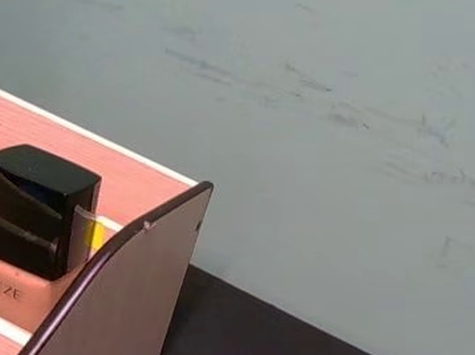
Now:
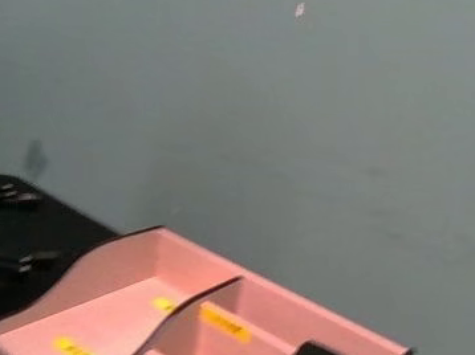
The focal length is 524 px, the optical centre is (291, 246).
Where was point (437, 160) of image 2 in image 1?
out of view
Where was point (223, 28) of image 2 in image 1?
out of view
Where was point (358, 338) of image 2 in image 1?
[127, 167]
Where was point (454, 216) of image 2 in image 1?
[280, 35]
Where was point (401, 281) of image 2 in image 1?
[209, 129]
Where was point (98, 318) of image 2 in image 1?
out of view
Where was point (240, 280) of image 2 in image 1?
out of view
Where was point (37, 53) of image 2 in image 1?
out of view
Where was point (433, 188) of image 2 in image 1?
out of view
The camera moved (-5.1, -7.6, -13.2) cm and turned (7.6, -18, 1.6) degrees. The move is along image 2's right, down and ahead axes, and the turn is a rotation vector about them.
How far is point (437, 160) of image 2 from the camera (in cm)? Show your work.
Same point in image 1: out of view, so can't triangulate
Depth by eye ≈ 51.5 cm
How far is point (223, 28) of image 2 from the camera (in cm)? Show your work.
Same point in image 1: out of view, so can't triangulate
Depth by eye ≈ 61.8 cm
